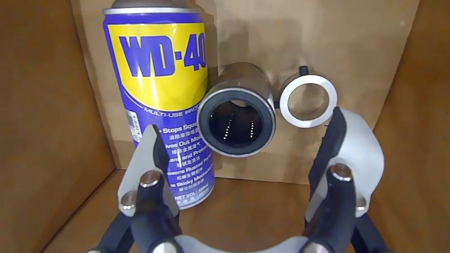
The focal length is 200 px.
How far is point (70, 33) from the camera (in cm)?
16.7
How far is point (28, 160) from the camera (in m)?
0.14
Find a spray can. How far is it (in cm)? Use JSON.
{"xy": [154, 30], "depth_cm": 11.2}
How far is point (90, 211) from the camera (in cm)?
18.2
